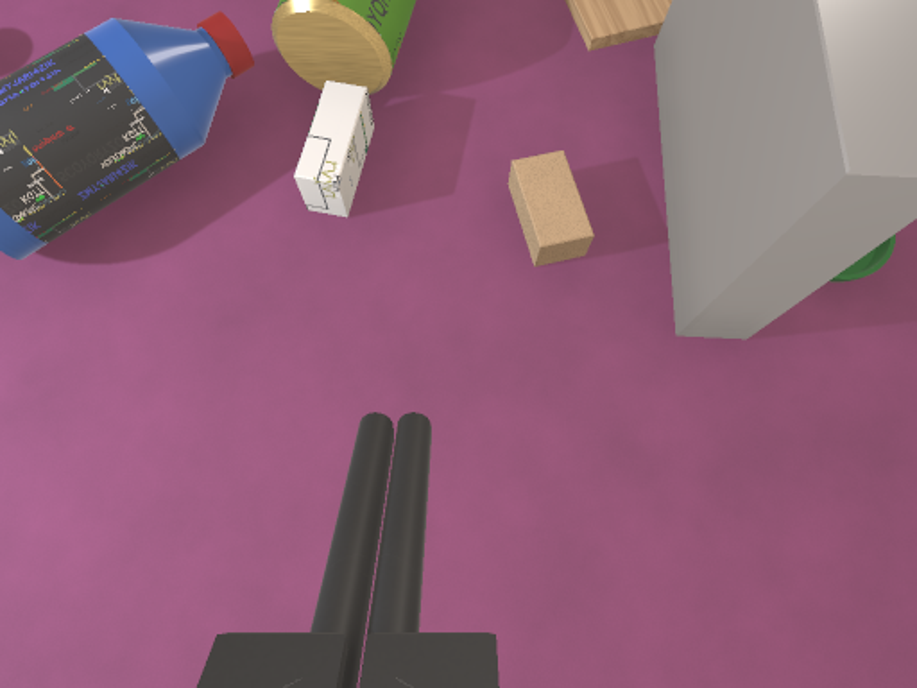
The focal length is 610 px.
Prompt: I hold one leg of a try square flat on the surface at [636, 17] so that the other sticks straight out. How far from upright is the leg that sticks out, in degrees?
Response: 1

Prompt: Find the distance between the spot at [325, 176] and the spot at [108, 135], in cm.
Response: 10.0

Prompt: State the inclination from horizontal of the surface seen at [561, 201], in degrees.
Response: 0

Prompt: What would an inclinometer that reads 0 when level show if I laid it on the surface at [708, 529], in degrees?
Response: 0

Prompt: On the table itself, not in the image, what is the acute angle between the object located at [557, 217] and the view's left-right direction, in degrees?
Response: 76

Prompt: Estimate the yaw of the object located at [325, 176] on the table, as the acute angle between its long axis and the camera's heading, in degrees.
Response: 9

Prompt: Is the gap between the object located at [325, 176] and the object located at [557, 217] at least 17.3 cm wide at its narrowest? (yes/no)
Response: No

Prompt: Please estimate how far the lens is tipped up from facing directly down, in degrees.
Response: 19

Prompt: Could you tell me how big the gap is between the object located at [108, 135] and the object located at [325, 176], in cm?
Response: 4.2

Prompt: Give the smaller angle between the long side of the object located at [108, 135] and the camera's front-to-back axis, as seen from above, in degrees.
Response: 47

